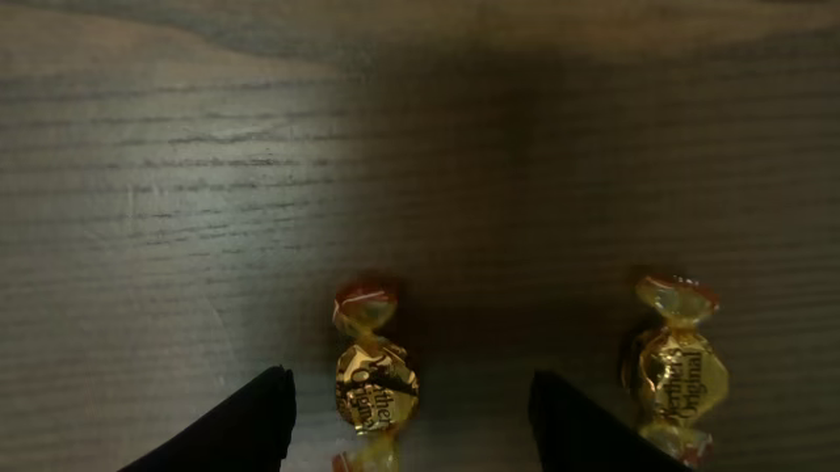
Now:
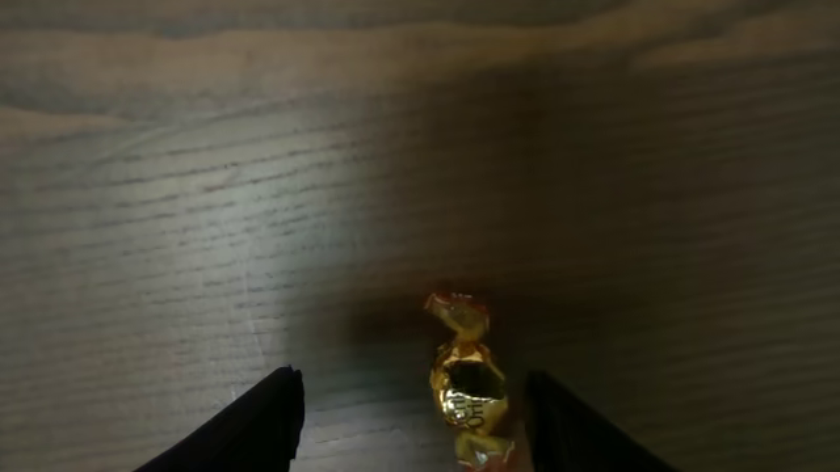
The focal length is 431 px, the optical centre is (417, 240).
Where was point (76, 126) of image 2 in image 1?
[287, 76]
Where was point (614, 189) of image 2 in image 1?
[819, 183]
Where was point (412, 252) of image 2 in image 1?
[613, 235]
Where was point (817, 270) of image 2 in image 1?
out of view
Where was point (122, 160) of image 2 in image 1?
[331, 116]
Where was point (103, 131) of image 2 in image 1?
[314, 84]
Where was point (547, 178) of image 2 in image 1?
[754, 168]
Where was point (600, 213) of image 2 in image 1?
[801, 207]
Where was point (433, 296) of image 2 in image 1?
[642, 282]
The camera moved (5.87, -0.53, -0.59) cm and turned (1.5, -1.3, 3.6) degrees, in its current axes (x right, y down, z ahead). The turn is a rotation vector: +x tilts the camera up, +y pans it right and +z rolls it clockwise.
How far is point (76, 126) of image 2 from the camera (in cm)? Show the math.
Same point in image 1: (287, 76)
Lens distortion: small
Without the rotation = (287, 76) rotated by (-1.5, 1.3, -3.6) degrees = (289, 98)
Parallax in x = 289 - 76 = 213 px
Pixels from centre = 289 - 417 = -128 px
Depth = (focal length * move right - pixels from centre * move ahead) / parallax = (431 * 5.87 - (-128) * (-0.59)) / 213 = (2529.97 - 75.52) / 213 = 2454.45 / 213 = 11.5 cm
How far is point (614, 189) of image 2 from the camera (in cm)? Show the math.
Same point in image 1: (819, 183)
Lens distortion: small
Without the rotation = (819, 183) rotated by (-1.5, 1.3, -3.6) degrees = (832, 167)
Parallax in x = 832 - 614 = 218 px
Pixels from centre = 832 - 417 = 415 px
Depth = (focal length * move right - pixels from centre * move ahead) / parallax = (431 * 5.87 - 415 * (-0.59)) / 218 = (2529.97 - (-244.85)) / 218 = 2774.82 / 218 = 12.7 cm
